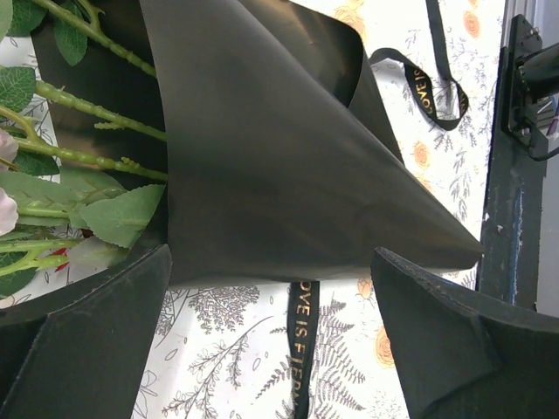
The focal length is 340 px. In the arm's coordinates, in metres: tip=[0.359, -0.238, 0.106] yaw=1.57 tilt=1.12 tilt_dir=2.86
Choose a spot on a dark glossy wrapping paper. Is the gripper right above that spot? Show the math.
Dark glossy wrapping paper: at (290, 185)
Where the gripper would land: (242, 256)
Offset right in the picture ~ 0.018 m
Offset up in the picture ~ 0.035 m
Picture right, in the arm's axes = (cos(yaw), sin(yaw)) = (cos(1.57), sin(1.57)) = (0.001, 1.000)
Picture up, in the arm's axes = (-sin(yaw), cos(yaw)) = (-1.000, 0.001)
Move = offset right * picture right + offset up * picture up = 0.018 * (0.001, 1.000) + 0.035 * (-1.000, 0.001) = (-0.035, 0.018) m
Target = tip + move = (0.359, -0.238) + (-0.035, 0.018) = (0.324, -0.220) m
Distance to move = sqrt((-0.035)**2 + 0.018**2) = 0.039 m
Lined up (within 0.02 m)? 0.039 >= 0.02, so no
